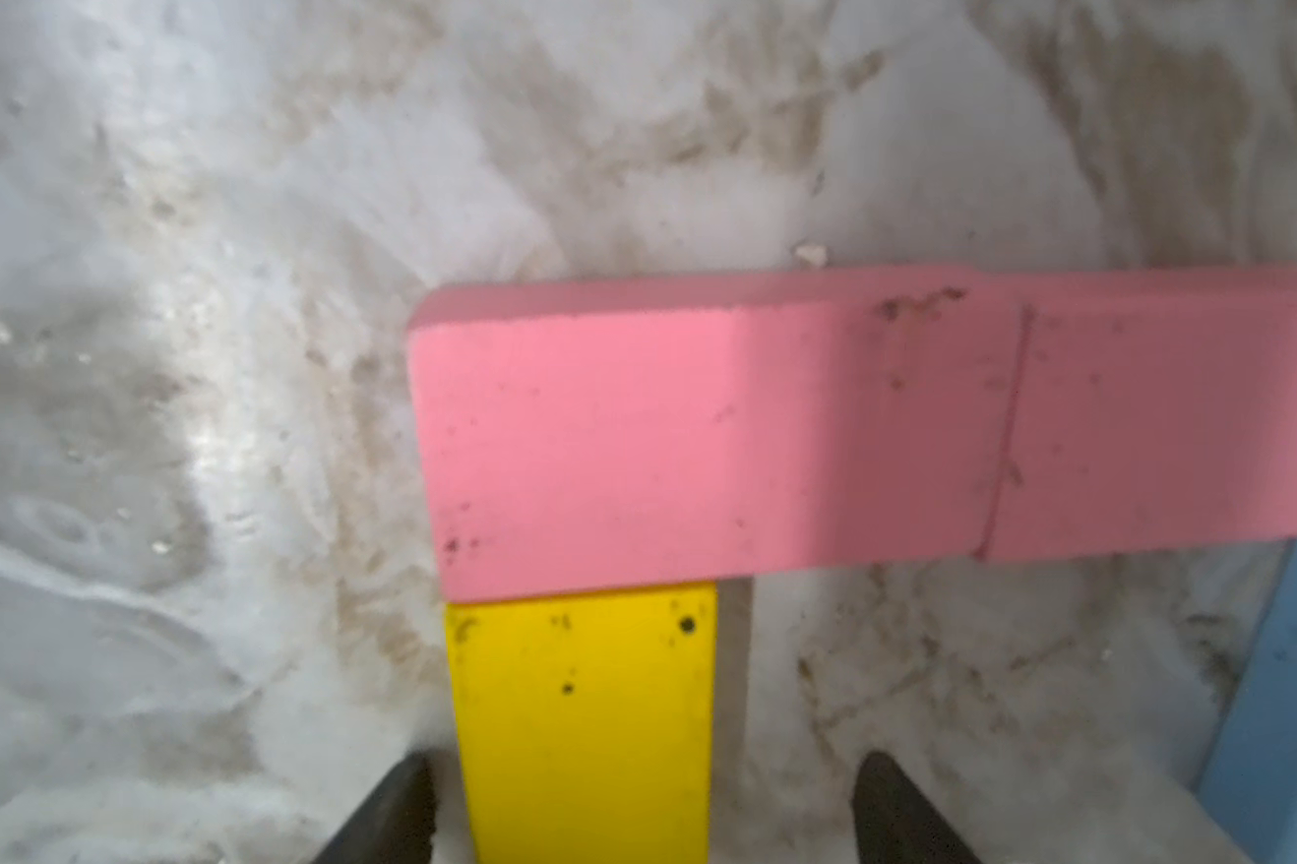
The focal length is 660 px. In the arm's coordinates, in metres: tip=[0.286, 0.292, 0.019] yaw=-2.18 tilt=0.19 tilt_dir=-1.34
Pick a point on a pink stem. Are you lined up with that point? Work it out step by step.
Pink stem: at (941, 423)
Spot straight below the gripper: (649, 794)
Error right in the picture ≈ 0.029 m
Error up in the picture ≈ 0.055 m
Picture right, in the arm's axes = (cos(yaw), sin(yaw)) = (cos(-2.18), sin(-2.18)) = (-0.572, -0.820)
Picture up, in the arm's axes = (-sin(yaw), cos(yaw)) = (0.820, -0.572)
Move = error right · picture right + error up · picture up = 0.029 · (-0.572, -0.820) + 0.055 · (0.820, -0.572) = (0.029, -0.055) m
New position = tip + move = (0.286, 0.292) + (0.029, -0.055) = (0.315, 0.237) m
Length of the move = √(0.029² + (-0.055)²) = 0.062 m
Lined up (within 0.02 m)? 0.062 ≥ 0.02, so no
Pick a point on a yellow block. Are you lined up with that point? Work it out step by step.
Yellow block: at (584, 783)
Spot straight below the gripper: (649, 794)
Error right in the picture ≈ -0.009 m
Error up in the picture ≈ 0.013 m
Picture right, in the arm's axes = (cos(yaw), sin(yaw)) = (cos(-2.18), sin(-2.18)) = (-0.572, -0.820)
Picture up, in the arm's axes = (-sin(yaw), cos(yaw)) = (0.820, -0.572)
Move = error right · picture right + error up · picture up = -0.009 · (-0.572, -0.820) + 0.013 · (0.820, -0.572) = (0.016, 0.000) m
New position = tip + move = (0.286, 0.292) + (0.016, 0.000) = (0.302, 0.292) m
Length of the move = √(0.016² + 0.000²) = 0.016 m
Lined up (within 0.02 m)? 0.016 < 0.02, so yes
